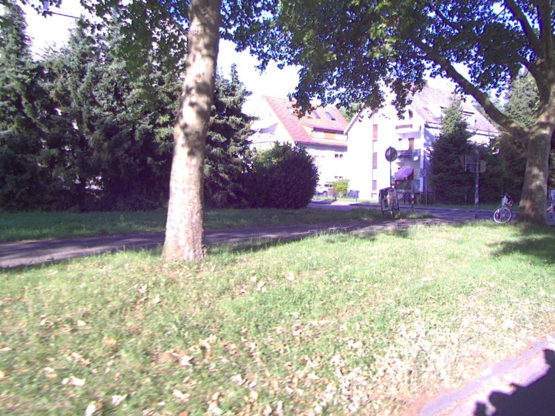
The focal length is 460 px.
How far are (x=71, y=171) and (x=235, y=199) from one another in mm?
9037

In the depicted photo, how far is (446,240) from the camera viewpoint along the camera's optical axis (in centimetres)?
1082

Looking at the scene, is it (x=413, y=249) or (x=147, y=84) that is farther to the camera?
(x=147, y=84)

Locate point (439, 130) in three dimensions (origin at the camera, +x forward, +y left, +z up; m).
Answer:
(41.21, -14.22, 6.65)

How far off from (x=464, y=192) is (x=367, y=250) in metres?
33.6

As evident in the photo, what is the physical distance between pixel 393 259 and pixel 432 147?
35882 millimetres

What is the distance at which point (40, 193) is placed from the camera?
19479mm

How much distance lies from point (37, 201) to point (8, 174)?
2058mm

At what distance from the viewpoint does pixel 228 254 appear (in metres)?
6.98

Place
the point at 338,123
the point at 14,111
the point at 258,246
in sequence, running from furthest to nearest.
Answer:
1. the point at 338,123
2. the point at 14,111
3. the point at 258,246

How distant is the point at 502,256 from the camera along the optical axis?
864 cm

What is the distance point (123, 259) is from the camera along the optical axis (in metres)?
6.79

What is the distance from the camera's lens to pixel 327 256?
7.89 meters

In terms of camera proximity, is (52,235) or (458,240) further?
(458,240)

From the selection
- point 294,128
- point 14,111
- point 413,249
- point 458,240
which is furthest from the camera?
point 294,128

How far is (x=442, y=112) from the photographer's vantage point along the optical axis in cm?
4084

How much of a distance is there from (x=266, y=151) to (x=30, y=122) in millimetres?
12434

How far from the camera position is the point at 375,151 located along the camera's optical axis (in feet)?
158

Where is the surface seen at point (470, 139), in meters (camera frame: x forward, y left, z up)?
(39.40, -16.16, 5.56)

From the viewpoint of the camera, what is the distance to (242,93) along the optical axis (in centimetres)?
2621

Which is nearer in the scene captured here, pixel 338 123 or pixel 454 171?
pixel 454 171

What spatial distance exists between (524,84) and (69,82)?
4445cm

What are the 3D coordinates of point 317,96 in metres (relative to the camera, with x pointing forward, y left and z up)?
(20.30, -1.77, 4.77)
